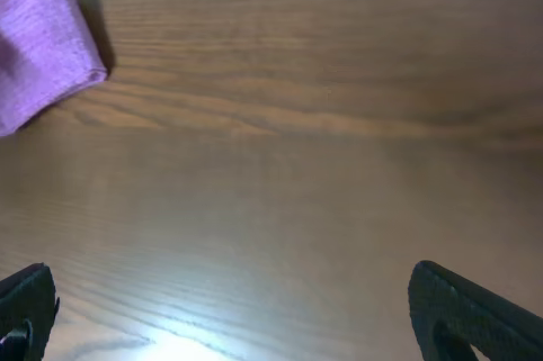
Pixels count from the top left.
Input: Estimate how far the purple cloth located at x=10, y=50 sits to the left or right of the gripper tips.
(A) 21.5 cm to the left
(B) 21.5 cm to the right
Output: (A)
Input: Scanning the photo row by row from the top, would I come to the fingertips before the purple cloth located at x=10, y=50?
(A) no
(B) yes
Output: (A)
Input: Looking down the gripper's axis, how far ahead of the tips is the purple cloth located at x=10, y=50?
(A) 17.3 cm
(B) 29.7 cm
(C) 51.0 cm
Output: (B)
